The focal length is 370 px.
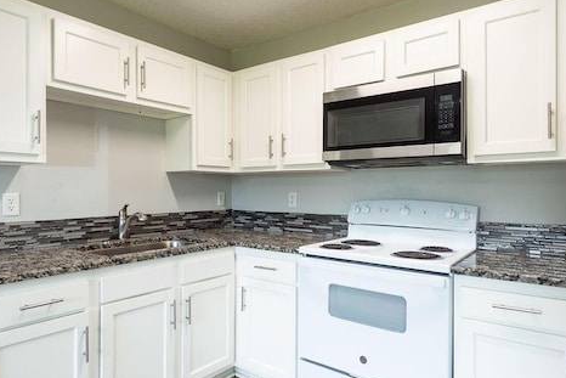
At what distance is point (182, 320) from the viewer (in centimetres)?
210

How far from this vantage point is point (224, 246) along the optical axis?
2.36 meters

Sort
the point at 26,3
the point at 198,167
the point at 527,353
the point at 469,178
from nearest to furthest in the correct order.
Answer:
the point at 527,353
the point at 26,3
the point at 469,178
the point at 198,167

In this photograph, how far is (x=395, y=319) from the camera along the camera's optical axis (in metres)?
1.77

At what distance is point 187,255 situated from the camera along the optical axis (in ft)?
7.01

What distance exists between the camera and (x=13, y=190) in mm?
1991

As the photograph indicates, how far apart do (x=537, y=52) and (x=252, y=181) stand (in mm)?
2161

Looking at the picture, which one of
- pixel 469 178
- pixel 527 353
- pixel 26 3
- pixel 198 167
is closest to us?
pixel 527 353

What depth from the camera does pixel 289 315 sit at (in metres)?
2.18

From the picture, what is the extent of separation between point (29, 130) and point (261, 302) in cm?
158

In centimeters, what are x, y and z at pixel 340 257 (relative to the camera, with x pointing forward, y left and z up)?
(195, -30, -36)

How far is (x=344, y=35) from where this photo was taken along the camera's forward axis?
279 centimetres

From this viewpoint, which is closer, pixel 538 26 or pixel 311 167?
pixel 538 26

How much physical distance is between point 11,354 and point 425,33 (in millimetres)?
2467

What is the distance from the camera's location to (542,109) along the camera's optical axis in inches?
69.4

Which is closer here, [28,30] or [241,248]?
[28,30]

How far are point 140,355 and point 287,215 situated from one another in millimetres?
1506

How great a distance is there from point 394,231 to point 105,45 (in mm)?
2057

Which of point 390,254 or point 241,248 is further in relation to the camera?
point 241,248

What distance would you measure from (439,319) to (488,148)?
0.88 meters

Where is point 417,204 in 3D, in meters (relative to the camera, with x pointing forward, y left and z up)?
(2.34, -0.84, -0.10)

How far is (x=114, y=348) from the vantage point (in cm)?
178

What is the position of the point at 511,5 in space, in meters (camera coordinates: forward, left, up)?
(1.83, -1.10, 0.88)
